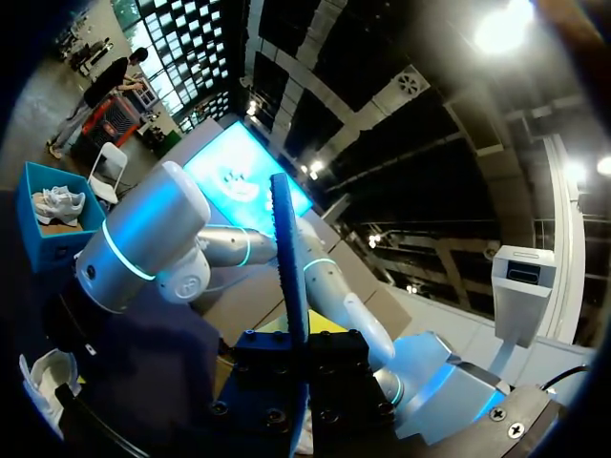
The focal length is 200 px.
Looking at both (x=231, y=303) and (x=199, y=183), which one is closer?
(x=199, y=183)

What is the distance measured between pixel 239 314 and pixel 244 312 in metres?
0.070

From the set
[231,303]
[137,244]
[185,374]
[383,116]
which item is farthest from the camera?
[383,116]

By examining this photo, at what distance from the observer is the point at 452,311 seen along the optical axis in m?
1.954

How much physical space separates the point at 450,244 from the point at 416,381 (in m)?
6.170

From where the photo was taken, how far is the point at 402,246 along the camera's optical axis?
6.595m

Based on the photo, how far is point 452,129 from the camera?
3.177 meters

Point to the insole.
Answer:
(286, 248)

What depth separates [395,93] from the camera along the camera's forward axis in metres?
3.507

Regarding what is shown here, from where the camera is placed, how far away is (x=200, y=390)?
44.7cm

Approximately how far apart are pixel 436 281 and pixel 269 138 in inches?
335.16

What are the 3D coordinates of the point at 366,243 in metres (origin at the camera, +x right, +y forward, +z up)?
(2.437, 7.637, -0.394)

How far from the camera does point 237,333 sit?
198.7 centimetres

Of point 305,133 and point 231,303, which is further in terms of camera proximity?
point 305,133

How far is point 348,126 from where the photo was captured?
16.555ft

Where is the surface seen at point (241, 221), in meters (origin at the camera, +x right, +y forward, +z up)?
(-0.524, 1.636, 0.099)

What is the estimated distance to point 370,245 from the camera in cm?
763.7

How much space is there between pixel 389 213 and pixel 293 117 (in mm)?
4560
